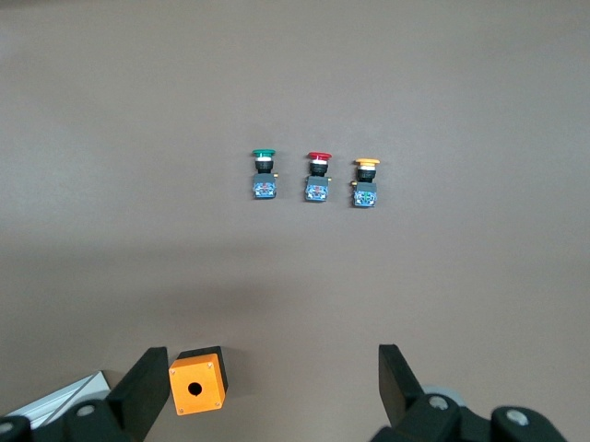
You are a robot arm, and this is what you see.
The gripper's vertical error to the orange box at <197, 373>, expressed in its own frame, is 22 centimeters down.
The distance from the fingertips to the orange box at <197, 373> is 45 centimeters.
